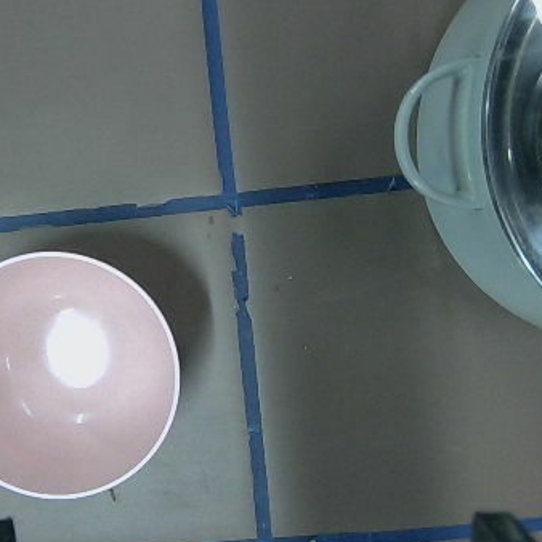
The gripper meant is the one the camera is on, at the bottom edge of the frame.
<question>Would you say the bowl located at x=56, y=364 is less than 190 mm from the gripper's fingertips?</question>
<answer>no</answer>
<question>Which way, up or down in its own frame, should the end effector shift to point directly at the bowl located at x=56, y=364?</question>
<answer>down</answer>
